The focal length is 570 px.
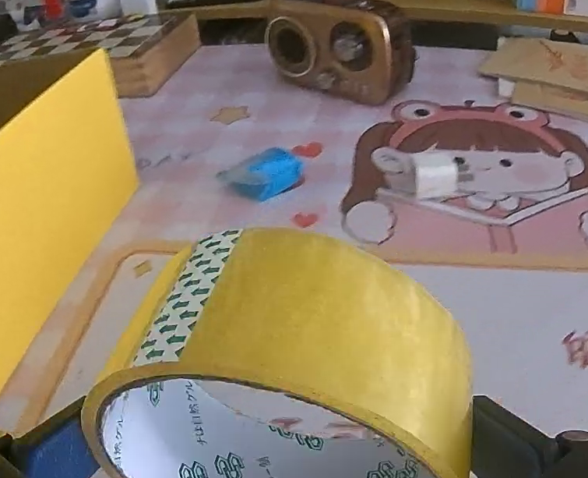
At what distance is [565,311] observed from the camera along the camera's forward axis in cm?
30.8

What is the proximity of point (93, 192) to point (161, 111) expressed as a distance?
0.191 meters

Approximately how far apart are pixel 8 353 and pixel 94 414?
238 mm

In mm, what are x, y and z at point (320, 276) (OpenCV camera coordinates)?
(5, 7, 106)

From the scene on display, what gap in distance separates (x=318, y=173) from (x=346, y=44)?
13.0cm

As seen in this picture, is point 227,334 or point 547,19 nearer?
point 227,334

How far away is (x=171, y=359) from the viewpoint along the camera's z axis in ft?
0.309

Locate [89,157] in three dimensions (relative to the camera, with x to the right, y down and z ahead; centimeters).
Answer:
(-13.7, -5.5, 37.3)

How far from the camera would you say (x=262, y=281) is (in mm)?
104

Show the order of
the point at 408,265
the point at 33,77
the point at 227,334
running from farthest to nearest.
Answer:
the point at 33,77 > the point at 408,265 > the point at 227,334

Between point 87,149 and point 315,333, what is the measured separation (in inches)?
12.48

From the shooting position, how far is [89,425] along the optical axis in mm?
105

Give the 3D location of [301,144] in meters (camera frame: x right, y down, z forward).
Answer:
(0.006, -0.077, 0.470)

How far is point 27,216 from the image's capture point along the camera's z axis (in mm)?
314

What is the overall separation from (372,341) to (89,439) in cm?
6.0

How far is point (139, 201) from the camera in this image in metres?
0.428

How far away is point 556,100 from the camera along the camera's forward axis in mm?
495

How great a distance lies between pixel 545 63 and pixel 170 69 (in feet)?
1.318

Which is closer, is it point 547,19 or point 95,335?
point 95,335

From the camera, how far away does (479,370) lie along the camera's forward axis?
283 millimetres

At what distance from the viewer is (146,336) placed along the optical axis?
0.333 ft

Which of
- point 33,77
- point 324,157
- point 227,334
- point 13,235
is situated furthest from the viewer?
point 324,157

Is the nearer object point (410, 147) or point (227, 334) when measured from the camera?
point (227, 334)
